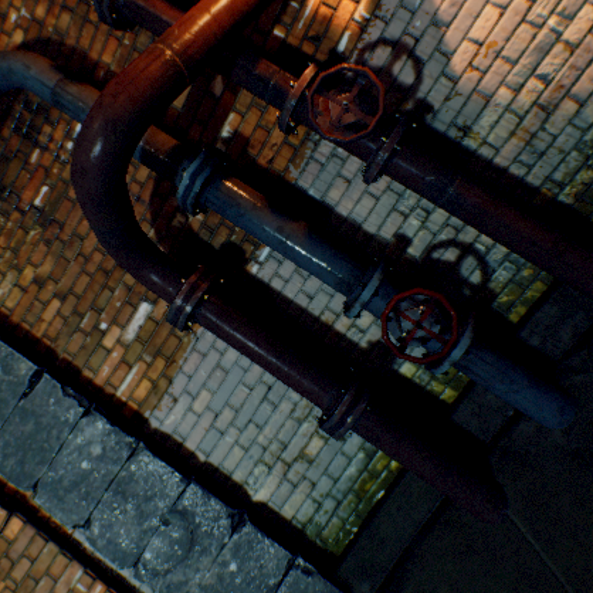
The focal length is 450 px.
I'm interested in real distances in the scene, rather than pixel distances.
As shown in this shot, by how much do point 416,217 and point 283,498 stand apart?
1904 mm

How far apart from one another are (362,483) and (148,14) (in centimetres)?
293

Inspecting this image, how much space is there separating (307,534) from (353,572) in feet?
1.07

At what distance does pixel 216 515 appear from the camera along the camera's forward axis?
281cm

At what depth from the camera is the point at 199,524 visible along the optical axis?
2815mm

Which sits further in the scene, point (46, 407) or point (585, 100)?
point (46, 407)

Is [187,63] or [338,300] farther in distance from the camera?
[338,300]

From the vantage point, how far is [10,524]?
2.90 m

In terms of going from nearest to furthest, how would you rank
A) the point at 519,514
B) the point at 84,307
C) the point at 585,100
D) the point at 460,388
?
1. the point at 585,100
2. the point at 519,514
3. the point at 460,388
4. the point at 84,307

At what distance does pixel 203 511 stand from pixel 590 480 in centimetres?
200

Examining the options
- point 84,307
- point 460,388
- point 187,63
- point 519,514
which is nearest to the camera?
point 187,63

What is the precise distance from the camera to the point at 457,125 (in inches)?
92.5

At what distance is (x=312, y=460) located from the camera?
2.95 metres

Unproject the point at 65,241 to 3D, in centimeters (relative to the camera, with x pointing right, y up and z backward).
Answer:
(-155, 37, -291)

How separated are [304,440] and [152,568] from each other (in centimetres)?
116

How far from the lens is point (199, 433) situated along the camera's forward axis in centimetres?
298

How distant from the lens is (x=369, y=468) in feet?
9.57

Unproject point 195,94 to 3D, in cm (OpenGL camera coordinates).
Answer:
(-61, 122, -257)

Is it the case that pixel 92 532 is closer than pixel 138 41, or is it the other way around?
pixel 138 41

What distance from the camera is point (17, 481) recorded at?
2831mm

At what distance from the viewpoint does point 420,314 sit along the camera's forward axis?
2164 mm

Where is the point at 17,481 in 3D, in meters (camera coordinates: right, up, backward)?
(-1.74, -1.14, -2.83)

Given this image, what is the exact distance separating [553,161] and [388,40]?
1033 mm
